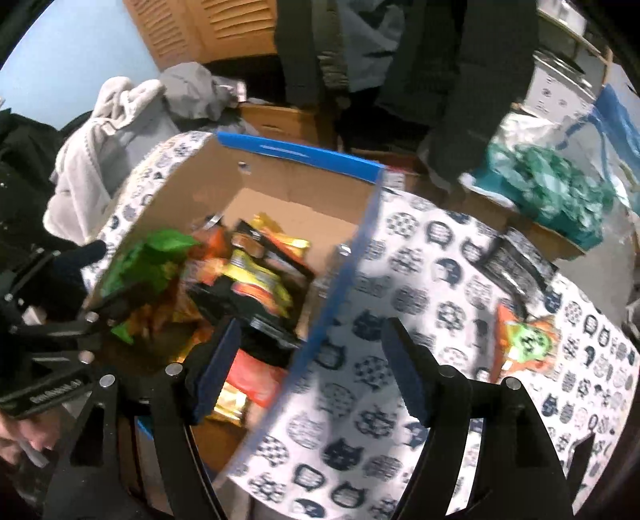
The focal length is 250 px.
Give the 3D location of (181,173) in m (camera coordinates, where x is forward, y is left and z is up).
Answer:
(0.260, 0.157, 0.104)

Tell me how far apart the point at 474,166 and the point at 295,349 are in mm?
408

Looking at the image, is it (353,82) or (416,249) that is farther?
(353,82)

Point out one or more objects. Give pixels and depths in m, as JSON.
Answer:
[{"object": "tablecloth", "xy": [421, 288], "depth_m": 0.246}, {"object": "black pack", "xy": [515, 255], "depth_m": 0.211}]

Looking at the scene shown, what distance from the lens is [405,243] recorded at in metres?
0.279

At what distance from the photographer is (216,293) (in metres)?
0.151

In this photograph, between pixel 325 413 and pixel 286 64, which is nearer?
pixel 325 413

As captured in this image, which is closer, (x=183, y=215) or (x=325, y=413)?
(x=325, y=413)

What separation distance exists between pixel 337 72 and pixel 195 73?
0.474 meters

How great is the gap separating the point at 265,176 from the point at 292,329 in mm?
217

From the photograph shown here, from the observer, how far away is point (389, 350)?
0.100m

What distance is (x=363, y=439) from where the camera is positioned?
0.189 m

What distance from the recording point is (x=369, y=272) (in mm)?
279

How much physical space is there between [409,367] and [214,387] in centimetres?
7.3

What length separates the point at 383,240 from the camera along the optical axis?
0.959ft

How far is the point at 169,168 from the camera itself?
426 millimetres

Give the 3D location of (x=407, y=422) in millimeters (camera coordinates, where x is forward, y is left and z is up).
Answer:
(194, -97, -164)

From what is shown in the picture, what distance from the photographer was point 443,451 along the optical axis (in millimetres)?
41
